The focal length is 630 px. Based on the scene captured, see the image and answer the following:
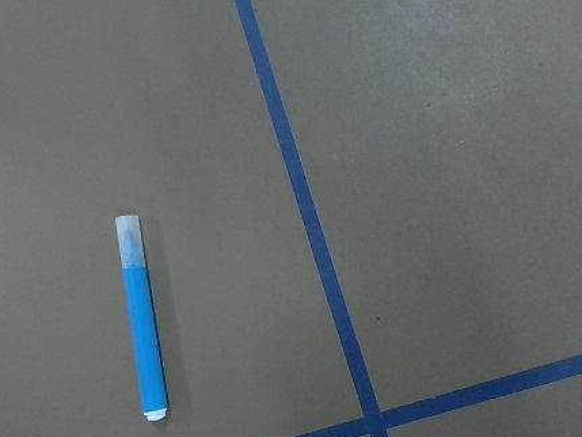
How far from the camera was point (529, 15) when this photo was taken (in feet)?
1.199

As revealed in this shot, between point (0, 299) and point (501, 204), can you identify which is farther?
point (0, 299)

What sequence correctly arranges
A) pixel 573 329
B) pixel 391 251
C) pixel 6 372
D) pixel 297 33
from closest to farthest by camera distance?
pixel 573 329 → pixel 391 251 → pixel 297 33 → pixel 6 372

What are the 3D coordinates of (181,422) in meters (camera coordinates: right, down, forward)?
(-0.071, 0.131, 0.400)

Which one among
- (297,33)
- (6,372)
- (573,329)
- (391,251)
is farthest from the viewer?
(6,372)

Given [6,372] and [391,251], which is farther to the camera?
[6,372]

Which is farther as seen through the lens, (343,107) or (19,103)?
(19,103)

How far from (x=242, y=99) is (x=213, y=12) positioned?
65 mm

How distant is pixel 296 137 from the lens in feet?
1.309

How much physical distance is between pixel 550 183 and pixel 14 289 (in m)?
0.364

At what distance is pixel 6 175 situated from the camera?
1.514ft

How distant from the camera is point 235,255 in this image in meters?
0.402

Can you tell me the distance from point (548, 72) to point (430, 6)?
8.1 centimetres

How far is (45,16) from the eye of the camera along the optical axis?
46.6 cm

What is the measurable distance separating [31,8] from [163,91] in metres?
0.131

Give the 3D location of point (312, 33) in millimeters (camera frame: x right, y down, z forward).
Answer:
(14, -118, 404)

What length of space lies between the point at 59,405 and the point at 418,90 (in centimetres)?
31.6

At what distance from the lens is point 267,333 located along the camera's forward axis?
390 mm

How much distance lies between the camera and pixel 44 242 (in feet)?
1.462

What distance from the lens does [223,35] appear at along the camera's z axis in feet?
1.386

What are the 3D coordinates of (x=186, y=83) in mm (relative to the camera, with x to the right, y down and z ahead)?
(-70, -91, 426)

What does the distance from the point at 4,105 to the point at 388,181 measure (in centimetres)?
29.1

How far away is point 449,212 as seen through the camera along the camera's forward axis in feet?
1.199
